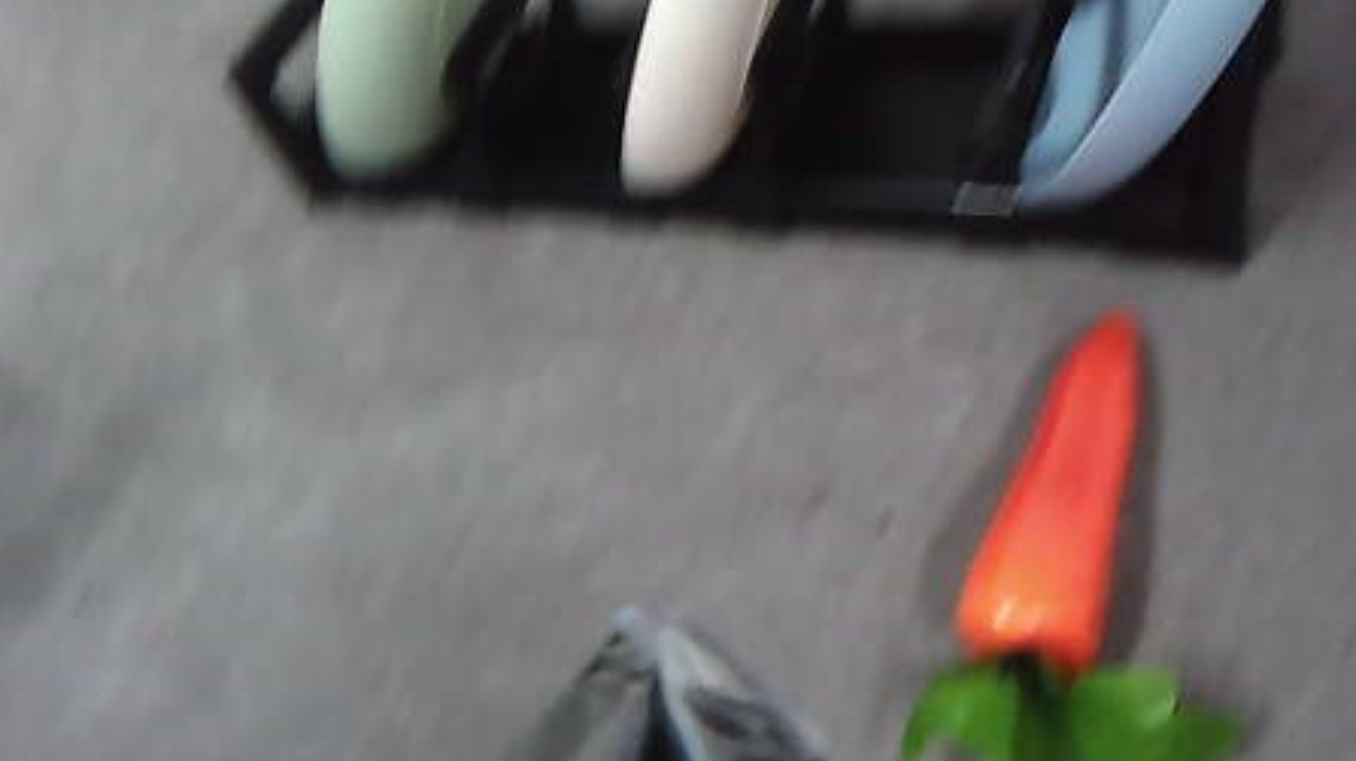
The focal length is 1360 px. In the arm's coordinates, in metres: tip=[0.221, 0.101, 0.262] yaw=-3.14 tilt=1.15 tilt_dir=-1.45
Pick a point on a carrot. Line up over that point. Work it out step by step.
Carrot: pixel (1035, 595)
Where the gripper would land: below the picture
Gap right in the picture ≈ 0.054 m
Gap up in the picture ≈ 0.144 m
Picture right, in the arm's axes = (cos(yaw), sin(yaw)) = (cos(-3.14), sin(-3.14)) = (-1.000, -0.002)
Picture up, in the arm's axes = (-sin(yaw), cos(yaw)) = (0.002, -1.000)
Move = gap right × picture right + gap up × picture up = 0.054 × (-1.000, -0.002) + 0.144 × (0.002, -1.000) = (-0.054, -0.144) m
Target = tip + move = (0.221, 0.101) + (-0.054, -0.144) = (0.167, -0.043) m
Length of the move = √((-0.054)² + (-0.144)²) = 0.154 m
Already lined up (within 0.02 m)? 0.154 ≥ 0.02, so no
